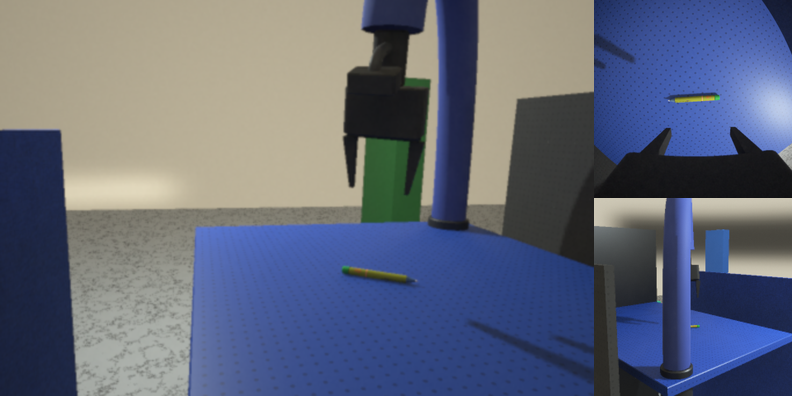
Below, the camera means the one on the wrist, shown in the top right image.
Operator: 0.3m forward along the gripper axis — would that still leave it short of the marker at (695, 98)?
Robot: no
